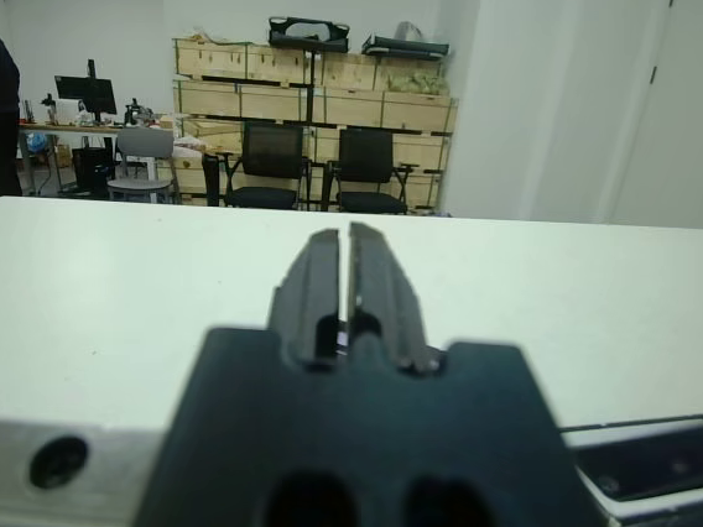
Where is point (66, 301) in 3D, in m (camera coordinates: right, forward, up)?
(-0.254, 0.318, -0.034)

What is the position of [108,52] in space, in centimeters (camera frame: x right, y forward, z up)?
(-216.1, 318.3, 187.8)

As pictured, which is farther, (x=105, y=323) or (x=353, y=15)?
(x=353, y=15)

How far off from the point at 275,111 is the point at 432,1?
4.995 feet

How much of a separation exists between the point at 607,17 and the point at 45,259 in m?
3.25

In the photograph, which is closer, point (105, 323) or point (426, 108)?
point (105, 323)

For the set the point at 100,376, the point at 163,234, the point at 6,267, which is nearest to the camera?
the point at 100,376

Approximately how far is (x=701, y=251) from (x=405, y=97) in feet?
7.62

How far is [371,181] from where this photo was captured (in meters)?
2.60

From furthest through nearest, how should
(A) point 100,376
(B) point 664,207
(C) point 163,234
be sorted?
(B) point 664,207 → (C) point 163,234 → (A) point 100,376

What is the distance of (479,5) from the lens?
2314 mm

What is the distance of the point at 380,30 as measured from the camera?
9.432 ft

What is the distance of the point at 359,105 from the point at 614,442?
106.00 inches

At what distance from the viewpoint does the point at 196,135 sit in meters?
2.59

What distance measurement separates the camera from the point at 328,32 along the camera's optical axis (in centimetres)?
249.7

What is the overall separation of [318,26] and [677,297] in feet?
8.86

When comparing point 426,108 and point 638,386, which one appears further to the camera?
point 426,108

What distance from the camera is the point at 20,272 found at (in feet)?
1.19

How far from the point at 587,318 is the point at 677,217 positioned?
8.765 ft

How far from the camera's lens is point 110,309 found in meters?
0.31

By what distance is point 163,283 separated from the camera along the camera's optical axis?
0.36 meters

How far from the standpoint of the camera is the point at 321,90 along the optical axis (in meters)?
2.55

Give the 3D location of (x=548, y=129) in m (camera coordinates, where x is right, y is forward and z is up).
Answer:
(1.380, 2.591, 0.940)
